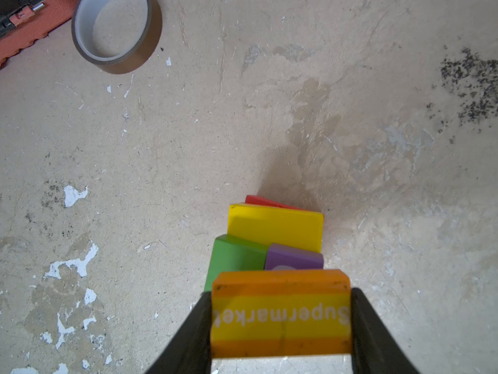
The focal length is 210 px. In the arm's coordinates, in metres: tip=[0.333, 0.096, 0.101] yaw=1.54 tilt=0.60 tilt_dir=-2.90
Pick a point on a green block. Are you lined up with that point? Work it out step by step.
Green block: pixel (233, 257)
Where the gripper would land, going straight down: (273, 305)
Error right in the image ≈ -0.025 m
Error up in the image ≈ 0.014 m
Image right, in the arm's axes = (cos(yaw), sin(yaw)) = (cos(1.54), sin(1.54)) = (0.031, 1.000)
Image up, in the arm's axes = (-sin(yaw), cos(yaw)) = (-1.000, 0.031)
Move = error right × image right + error up × image up = -0.025 × (0.031, 1.000) + 0.014 × (-1.000, 0.031) = (-0.015, -0.025) m
Target = tip + move = (0.333, 0.096) + (-0.015, -0.025) = (0.318, 0.071) m
Distance to move = √((-0.015)² + (-0.025)²) = 0.029 m
Lined up (within 0.02 m)? 0.029 ≥ 0.02, so no
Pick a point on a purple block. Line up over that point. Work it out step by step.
Purple block: pixel (293, 257)
Where the gripper would land, going straight down: (273, 305)
Error right in the image ≈ 0.008 m
Error up in the image ≈ 0.016 m
Image right, in the arm's axes = (cos(yaw), sin(yaw)) = (cos(1.54), sin(1.54)) = (0.031, 1.000)
Image up, in the arm's axes = (-sin(yaw), cos(yaw)) = (-1.000, 0.031)
Move = error right × image right + error up × image up = 0.008 × (0.031, 1.000) + 0.016 × (-1.000, 0.031) = (-0.016, 0.008) m
Target = tip + move = (0.333, 0.096) + (-0.016, 0.008) = (0.317, 0.104) m
Distance to move = √((-0.016)² + 0.008²) = 0.018 m
Lined up before moving (within 0.02 m)? 0.018 < 0.02, so yes
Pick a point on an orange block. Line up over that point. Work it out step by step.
Orange block: pixel (280, 320)
Where the gripper would land, going straight down: (273, 305)
Error right in the image ≈ 0.006 m
Error up in the image ≈ 0.004 m
Image right, in the arm's axes = (cos(yaw), sin(yaw)) = (cos(1.54), sin(1.54)) = (0.031, 1.000)
Image up, in the arm's axes = (-sin(yaw), cos(yaw)) = (-1.000, 0.031)
Move = error right × image right + error up × image up = 0.006 × (0.031, 1.000) + 0.004 × (-1.000, 0.031) = (-0.004, 0.006) m
Target = tip + move = (0.333, 0.096) + (-0.004, 0.006) = (0.329, 0.102) m
Distance to move = √((-0.004)² + 0.006²) = 0.007 m
Lined up before moving (within 0.02 m)? 0.007 < 0.02, so yes
